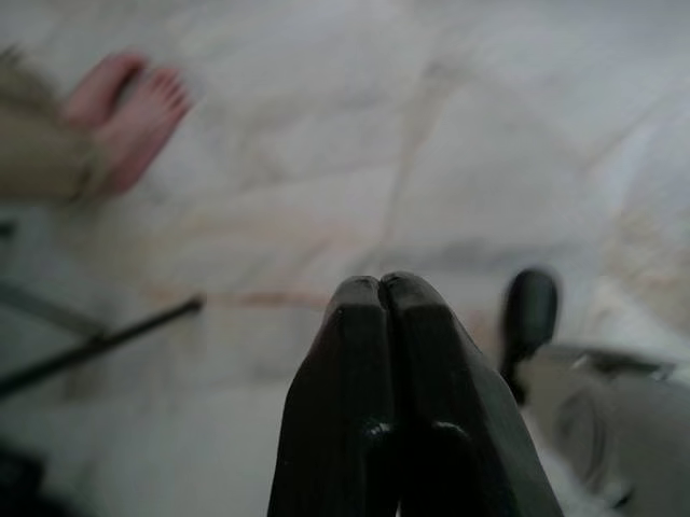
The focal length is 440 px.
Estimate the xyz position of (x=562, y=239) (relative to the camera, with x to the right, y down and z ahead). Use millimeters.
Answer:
(308, -35, 633)

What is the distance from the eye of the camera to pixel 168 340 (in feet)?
2.71

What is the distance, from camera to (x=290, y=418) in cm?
6.5

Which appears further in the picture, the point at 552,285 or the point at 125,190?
the point at 125,190

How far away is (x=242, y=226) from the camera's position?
2.594ft

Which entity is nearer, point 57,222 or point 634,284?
point 634,284

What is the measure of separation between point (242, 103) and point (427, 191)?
1.259 feet

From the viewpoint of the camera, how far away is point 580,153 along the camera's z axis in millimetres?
636

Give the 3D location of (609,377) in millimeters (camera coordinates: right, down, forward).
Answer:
(178, 77, 299)

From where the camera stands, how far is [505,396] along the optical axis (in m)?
0.07

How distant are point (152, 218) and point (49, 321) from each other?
294 mm

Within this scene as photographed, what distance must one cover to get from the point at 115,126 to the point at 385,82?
1.584 feet

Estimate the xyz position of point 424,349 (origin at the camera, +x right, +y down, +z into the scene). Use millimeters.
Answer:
(11, 13, 66)

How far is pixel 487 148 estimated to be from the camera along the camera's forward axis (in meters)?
0.66

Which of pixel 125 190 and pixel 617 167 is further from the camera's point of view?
pixel 125 190

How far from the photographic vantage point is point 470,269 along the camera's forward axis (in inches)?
25.79

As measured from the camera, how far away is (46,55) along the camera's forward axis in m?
0.87

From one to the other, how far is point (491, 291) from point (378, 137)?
0.30m

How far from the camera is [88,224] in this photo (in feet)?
2.80

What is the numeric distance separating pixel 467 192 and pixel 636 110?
26.3cm
